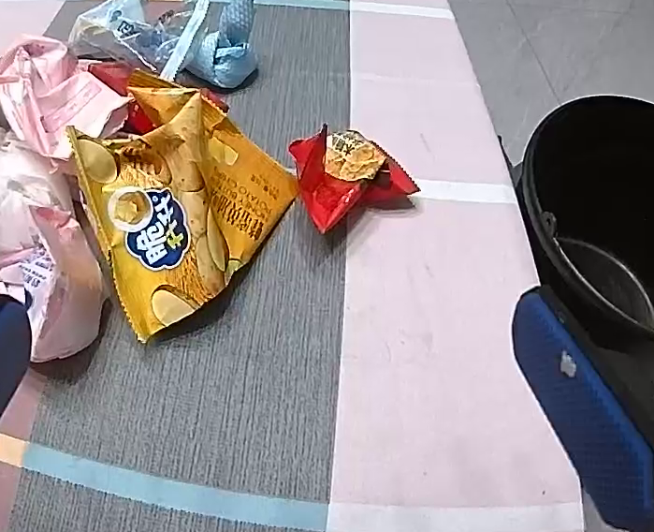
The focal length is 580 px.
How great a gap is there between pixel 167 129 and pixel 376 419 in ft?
0.60

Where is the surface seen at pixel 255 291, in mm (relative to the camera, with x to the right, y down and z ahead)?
(-40, 15, 329)

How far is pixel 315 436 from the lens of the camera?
287 mm

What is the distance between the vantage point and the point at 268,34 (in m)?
0.46

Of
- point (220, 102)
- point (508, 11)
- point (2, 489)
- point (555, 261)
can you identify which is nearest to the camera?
point (2, 489)

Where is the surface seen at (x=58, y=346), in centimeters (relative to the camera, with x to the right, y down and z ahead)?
(-13.2, 4.6, 26.8)

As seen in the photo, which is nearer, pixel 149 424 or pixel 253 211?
pixel 149 424

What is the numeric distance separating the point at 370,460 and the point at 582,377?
20.6 centimetres

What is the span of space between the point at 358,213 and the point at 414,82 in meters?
0.14

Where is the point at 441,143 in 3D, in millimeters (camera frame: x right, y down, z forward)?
(82, -84, 398)

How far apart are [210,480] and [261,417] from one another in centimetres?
4.3

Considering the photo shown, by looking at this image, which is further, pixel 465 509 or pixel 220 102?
pixel 220 102

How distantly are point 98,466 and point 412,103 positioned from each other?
32.6cm

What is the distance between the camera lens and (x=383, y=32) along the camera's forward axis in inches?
18.34

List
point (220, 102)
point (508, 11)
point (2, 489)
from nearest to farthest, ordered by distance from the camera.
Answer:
1. point (2, 489)
2. point (220, 102)
3. point (508, 11)

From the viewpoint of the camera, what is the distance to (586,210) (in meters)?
0.50

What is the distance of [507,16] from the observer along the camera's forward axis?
1.22 m

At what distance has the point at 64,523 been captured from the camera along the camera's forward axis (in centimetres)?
25.0

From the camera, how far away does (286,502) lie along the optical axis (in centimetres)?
26.7

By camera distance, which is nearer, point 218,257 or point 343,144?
point 218,257

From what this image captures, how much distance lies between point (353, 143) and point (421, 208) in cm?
6.1

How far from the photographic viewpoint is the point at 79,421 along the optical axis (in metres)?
0.28

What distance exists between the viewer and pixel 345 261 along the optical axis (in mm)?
344
